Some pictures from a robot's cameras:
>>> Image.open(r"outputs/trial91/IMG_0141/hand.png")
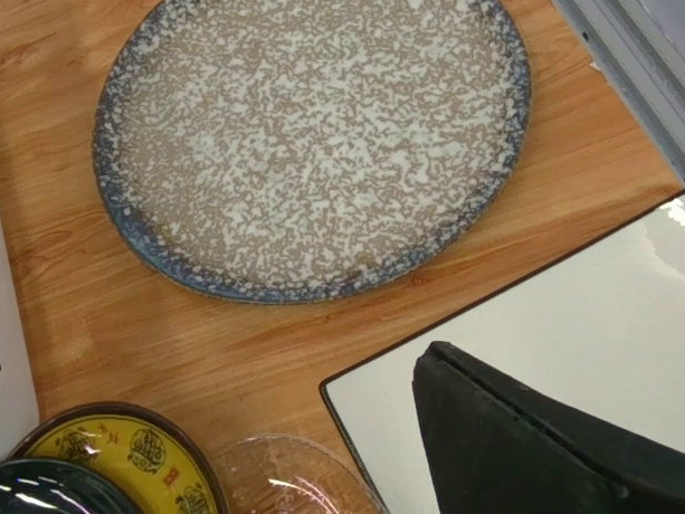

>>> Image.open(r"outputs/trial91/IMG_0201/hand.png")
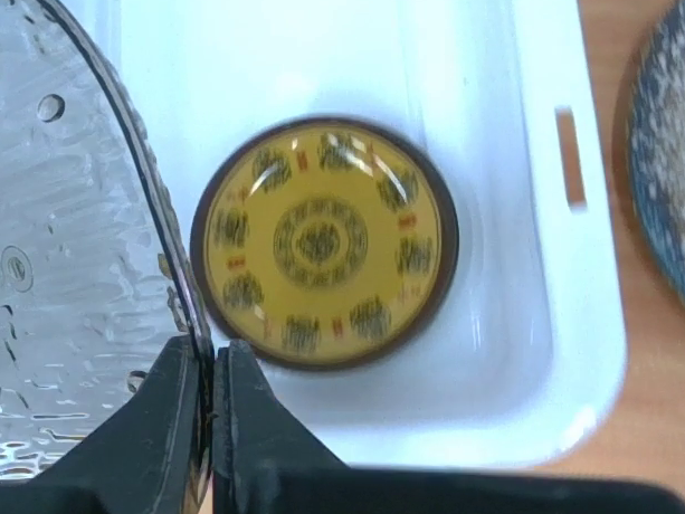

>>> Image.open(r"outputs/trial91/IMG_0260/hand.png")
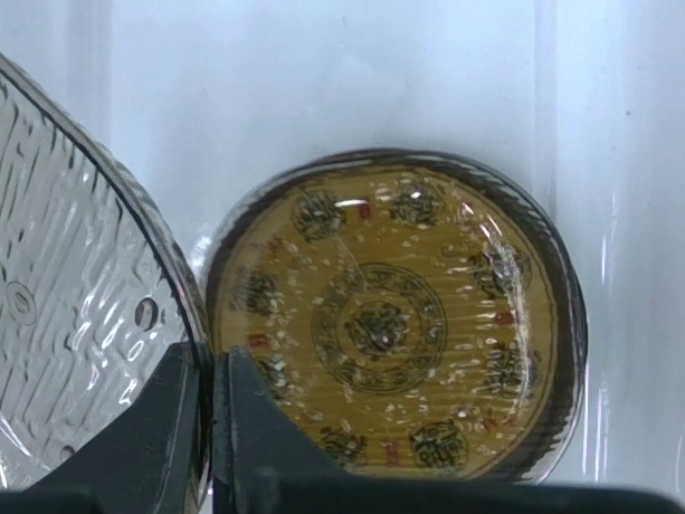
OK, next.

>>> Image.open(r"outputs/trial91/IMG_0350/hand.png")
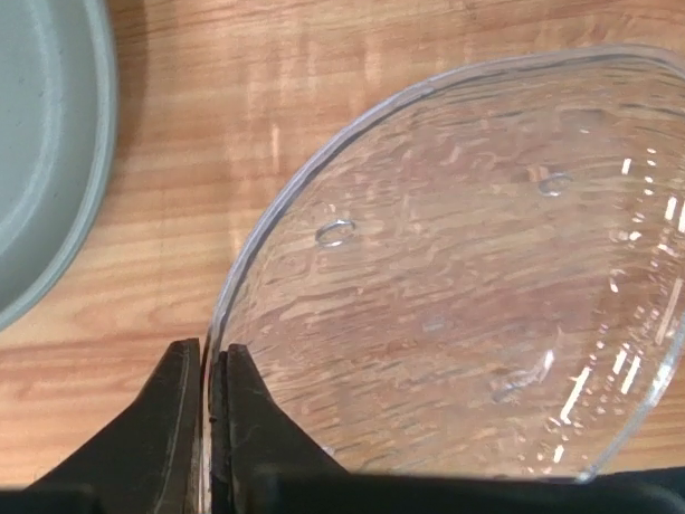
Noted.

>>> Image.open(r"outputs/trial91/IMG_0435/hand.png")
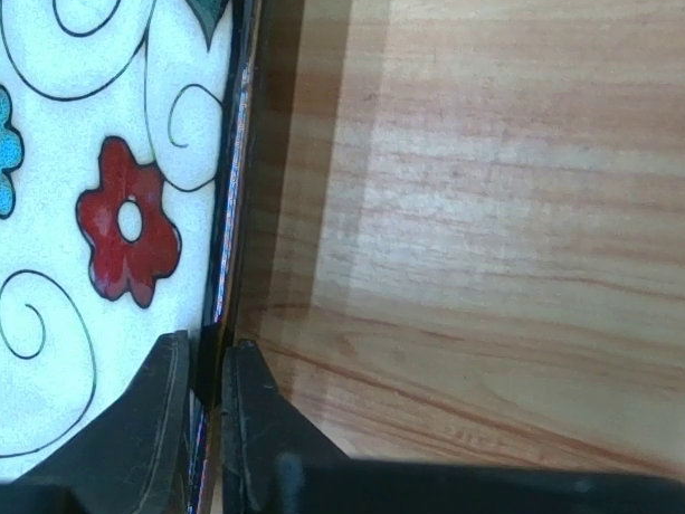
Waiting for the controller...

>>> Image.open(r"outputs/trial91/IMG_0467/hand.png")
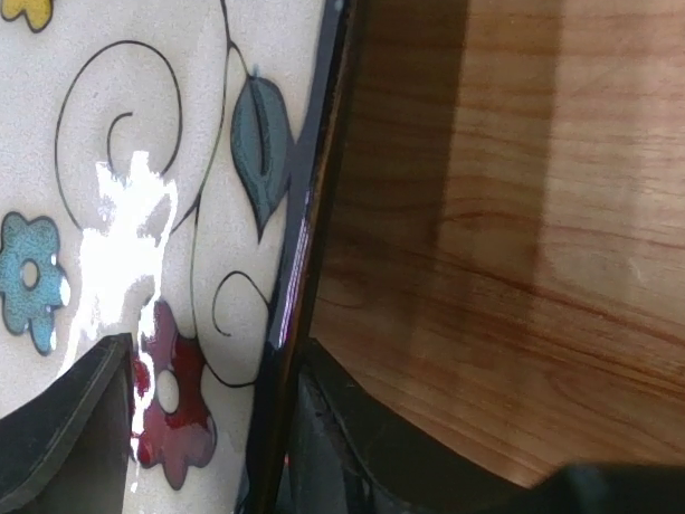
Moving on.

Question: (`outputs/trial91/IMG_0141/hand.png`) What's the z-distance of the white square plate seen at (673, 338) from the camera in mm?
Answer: 394

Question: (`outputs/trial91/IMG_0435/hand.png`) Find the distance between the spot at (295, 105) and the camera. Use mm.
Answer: 153

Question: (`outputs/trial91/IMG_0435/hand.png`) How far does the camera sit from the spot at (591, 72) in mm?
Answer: 129

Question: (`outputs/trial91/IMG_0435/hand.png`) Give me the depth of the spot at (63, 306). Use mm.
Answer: 174

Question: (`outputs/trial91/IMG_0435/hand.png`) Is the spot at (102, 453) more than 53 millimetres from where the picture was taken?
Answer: yes

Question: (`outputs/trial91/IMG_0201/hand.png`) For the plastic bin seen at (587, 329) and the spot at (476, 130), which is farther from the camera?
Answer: spot at (476, 130)

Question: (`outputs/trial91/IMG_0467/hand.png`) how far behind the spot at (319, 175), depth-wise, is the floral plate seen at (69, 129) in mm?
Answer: 36

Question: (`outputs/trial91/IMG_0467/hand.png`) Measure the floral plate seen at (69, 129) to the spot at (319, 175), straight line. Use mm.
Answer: 70

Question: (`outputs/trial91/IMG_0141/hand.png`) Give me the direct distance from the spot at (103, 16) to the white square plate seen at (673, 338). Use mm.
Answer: 437

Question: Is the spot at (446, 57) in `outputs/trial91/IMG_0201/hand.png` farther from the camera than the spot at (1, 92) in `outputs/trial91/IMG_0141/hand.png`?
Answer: no

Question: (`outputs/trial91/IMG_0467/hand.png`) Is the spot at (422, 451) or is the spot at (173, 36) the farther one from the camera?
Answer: spot at (173, 36)

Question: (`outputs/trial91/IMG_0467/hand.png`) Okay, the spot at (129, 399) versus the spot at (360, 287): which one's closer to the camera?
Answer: spot at (129, 399)

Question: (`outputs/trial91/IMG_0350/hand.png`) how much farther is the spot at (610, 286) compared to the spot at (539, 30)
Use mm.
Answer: 32

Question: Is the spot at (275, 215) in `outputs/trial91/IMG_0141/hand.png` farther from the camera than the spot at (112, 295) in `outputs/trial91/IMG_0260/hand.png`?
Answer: yes

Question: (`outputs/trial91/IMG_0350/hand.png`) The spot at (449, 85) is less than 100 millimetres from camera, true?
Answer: no

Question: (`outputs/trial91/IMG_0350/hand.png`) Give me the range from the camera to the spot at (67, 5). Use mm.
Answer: 152

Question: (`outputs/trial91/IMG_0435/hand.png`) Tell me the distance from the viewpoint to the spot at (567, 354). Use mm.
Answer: 135

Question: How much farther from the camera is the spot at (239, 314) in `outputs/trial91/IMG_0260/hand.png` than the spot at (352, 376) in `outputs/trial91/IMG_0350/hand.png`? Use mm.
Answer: 112

